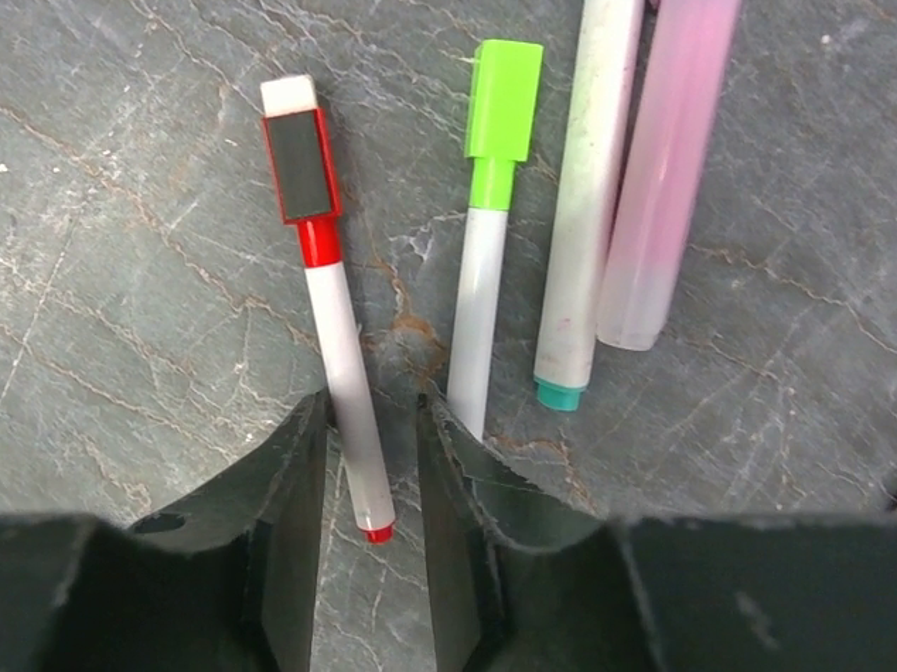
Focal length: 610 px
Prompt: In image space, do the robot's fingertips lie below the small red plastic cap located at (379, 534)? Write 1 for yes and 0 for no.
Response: 0

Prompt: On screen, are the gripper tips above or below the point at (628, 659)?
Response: above

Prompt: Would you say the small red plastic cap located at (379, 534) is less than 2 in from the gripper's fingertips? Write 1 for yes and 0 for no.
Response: 1

